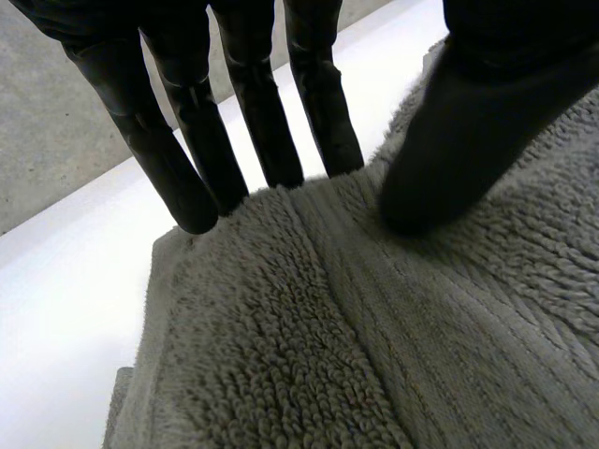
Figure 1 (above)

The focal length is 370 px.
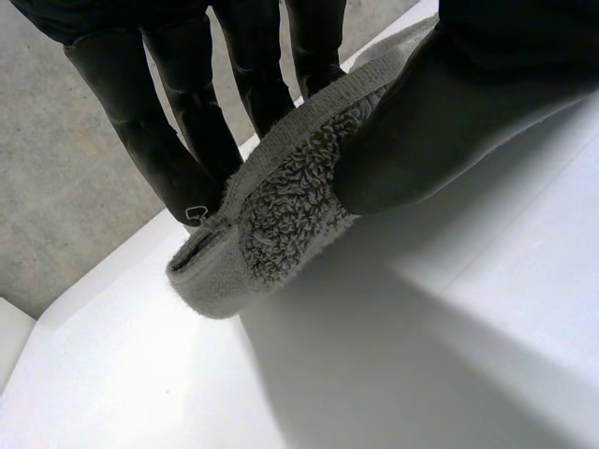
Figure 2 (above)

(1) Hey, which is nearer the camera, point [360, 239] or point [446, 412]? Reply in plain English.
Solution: That would be point [446, 412].
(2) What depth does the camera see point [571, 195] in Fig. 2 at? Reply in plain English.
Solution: Depth: 6.6 inches.
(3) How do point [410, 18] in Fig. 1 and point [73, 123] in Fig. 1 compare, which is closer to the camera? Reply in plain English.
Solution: Point [73, 123] in Fig. 1 is in front.
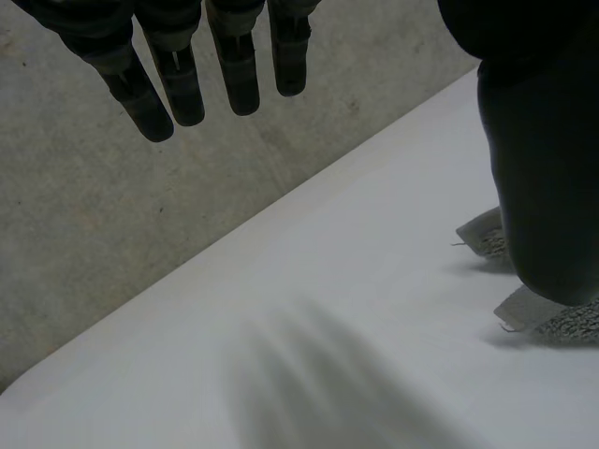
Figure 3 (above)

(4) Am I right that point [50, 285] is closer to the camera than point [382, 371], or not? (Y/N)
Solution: N
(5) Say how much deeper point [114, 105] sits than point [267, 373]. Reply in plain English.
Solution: by 11.5 inches
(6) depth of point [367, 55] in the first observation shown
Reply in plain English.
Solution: Somewhere near 19.1 inches.
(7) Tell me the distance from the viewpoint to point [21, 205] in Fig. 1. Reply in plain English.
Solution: Roughly 18.6 inches from the viewpoint.
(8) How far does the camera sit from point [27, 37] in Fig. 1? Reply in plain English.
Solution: It's about 17.5 inches away.
